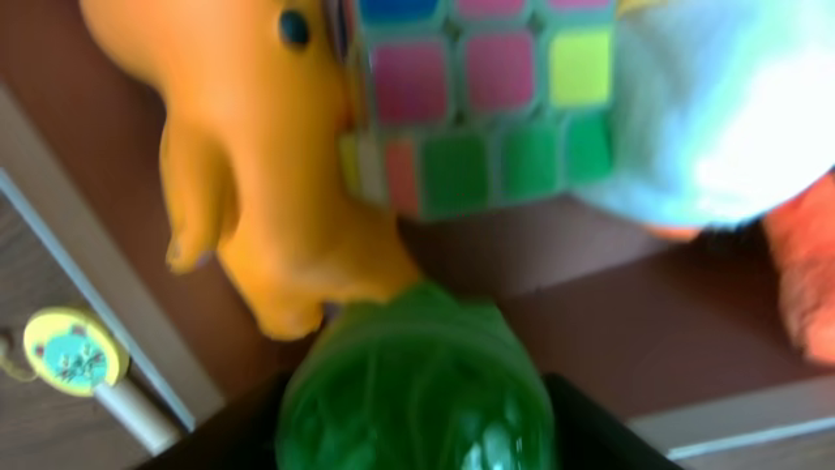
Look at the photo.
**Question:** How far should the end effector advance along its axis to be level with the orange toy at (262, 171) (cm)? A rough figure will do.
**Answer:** About 4cm along the axis.

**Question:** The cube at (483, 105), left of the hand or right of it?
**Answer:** Confirmed: right.

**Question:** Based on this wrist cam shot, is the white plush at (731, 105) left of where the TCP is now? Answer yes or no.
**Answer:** No

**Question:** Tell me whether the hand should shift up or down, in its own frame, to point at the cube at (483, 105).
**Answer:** For pointing at the cube at (483, 105), the required vertical shift in the gripper's frame is up.

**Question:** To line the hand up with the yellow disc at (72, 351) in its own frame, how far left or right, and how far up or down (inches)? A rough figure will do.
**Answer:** It's 7in left and 3in down.

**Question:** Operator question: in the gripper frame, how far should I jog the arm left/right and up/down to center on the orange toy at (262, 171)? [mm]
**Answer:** It's 41mm left and 38mm up in the gripper's frame.

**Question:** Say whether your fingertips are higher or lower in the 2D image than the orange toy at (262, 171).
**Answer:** The fingertips are lower in the 2D image.

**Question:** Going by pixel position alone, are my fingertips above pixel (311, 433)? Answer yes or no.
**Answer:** Yes.

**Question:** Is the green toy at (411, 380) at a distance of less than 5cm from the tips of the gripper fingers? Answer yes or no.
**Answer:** Yes

